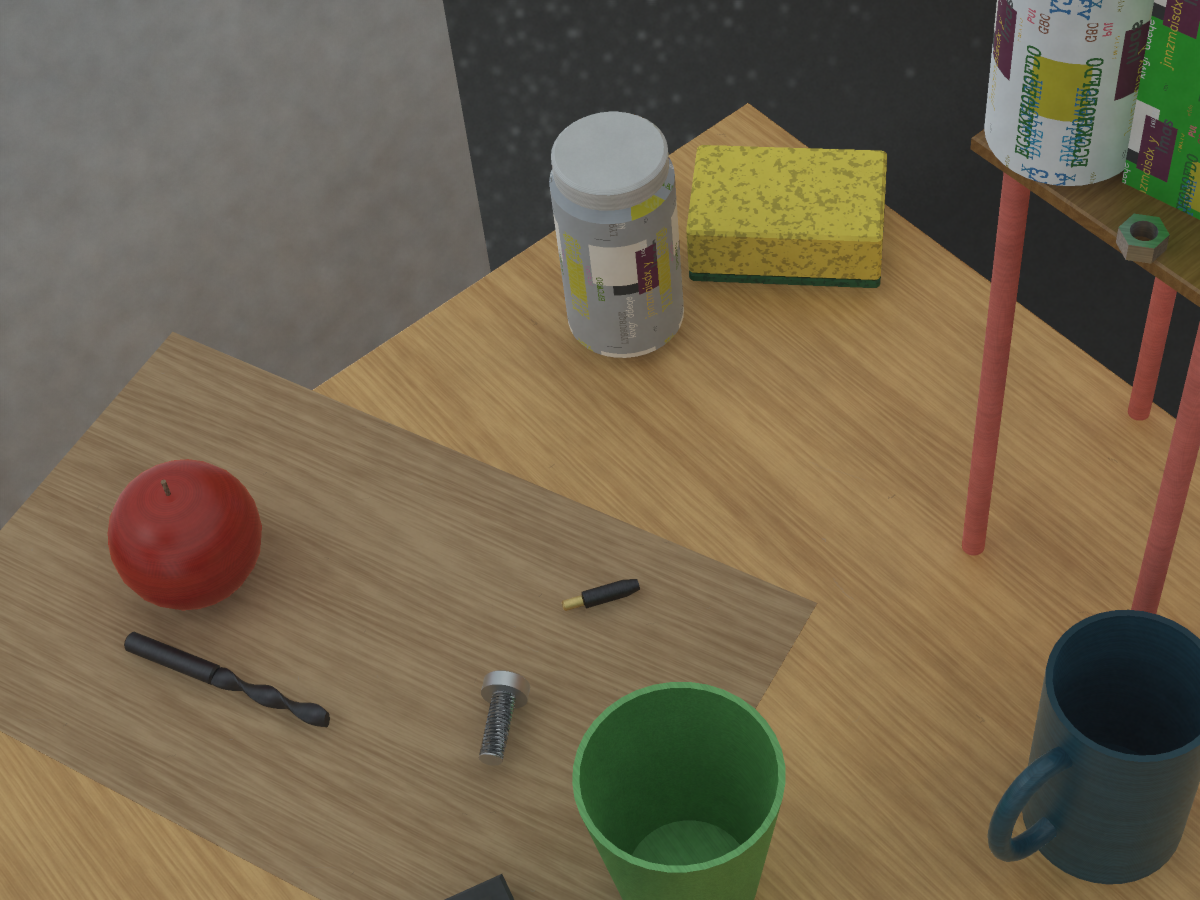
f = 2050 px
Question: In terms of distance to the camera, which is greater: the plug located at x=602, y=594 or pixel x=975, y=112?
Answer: pixel x=975, y=112

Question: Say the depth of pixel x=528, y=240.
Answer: 202.6 cm

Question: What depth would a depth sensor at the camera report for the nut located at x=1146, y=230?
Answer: 76.3 cm

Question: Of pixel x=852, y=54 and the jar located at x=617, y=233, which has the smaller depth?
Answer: the jar located at x=617, y=233

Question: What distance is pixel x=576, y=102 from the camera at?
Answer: 213.9 cm

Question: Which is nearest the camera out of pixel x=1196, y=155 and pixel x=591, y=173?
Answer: pixel x=1196, y=155

